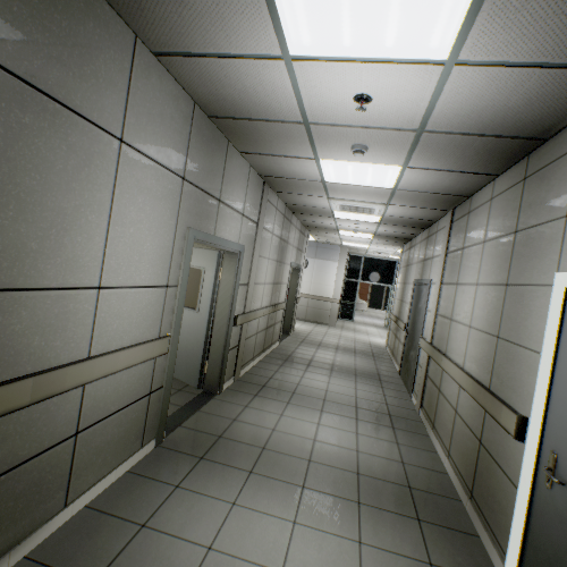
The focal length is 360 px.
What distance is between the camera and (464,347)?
427cm

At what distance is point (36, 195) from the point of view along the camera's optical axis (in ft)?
6.02

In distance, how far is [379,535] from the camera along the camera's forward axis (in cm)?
287

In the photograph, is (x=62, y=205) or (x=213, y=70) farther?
(x=213, y=70)

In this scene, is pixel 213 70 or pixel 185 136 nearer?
pixel 213 70

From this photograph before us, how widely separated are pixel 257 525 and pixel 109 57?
3.36 metres

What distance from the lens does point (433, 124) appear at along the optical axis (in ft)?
9.77

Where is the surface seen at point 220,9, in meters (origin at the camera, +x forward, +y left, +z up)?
(1.98, 0.35, 1.52)

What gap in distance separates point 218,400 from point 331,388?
7.49 feet

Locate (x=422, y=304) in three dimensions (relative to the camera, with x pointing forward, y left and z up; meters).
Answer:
(7.01, -2.64, -0.39)

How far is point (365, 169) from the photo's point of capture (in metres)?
4.42

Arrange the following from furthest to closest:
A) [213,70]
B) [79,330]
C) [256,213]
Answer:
[256,213] → [213,70] → [79,330]

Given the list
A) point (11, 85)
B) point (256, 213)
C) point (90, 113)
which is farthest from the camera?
point (256, 213)

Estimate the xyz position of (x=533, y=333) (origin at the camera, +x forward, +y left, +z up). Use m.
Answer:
(2.76, -1.86, -0.37)

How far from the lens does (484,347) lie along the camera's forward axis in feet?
12.0

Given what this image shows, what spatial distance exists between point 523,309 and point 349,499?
7.21ft

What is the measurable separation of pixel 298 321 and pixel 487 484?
11667 mm

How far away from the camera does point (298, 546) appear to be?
2617mm

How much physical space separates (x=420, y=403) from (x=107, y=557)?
488 cm

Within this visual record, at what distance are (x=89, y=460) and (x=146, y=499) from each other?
554 millimetres

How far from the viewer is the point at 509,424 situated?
9.19 feet

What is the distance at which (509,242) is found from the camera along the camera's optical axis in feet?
11.3

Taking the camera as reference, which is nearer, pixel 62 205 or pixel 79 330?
pixel 62 205
